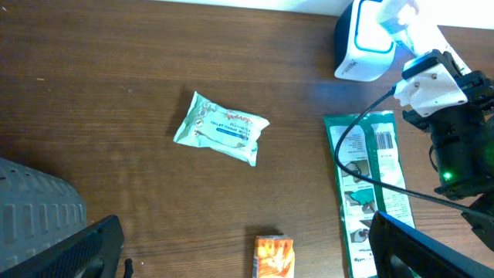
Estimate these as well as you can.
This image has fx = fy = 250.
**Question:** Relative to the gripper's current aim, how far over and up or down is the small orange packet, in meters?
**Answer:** 0.04 m to the right, then 0.23 m down.

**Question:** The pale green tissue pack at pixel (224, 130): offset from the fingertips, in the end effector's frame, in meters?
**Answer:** 0.04 m to the left, then 0.08 m down, then 0.27 m forward.

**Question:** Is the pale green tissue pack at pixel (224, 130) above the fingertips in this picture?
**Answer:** Yes.

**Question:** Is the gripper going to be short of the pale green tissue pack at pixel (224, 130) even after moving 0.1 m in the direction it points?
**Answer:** Yes.

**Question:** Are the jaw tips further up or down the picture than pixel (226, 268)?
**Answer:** Up.

